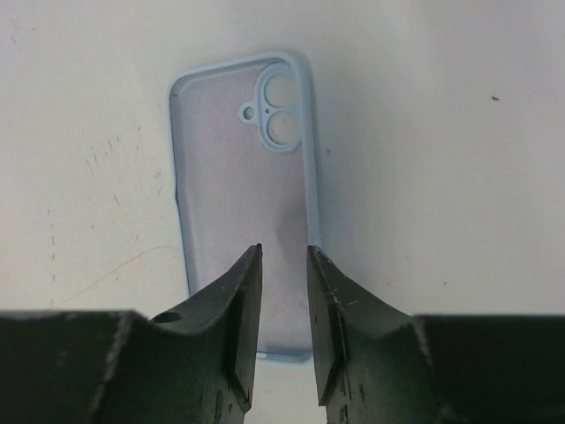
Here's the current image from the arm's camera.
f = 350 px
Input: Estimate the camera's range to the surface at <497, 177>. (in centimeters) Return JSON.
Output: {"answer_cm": 14.0}
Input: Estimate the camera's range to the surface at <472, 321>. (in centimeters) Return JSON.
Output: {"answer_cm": 3.4}
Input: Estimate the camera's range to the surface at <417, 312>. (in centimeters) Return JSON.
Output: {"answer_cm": 15.7}
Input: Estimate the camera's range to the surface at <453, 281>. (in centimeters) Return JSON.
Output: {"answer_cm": 15.1}
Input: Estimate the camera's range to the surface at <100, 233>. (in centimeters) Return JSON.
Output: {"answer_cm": 21.9}
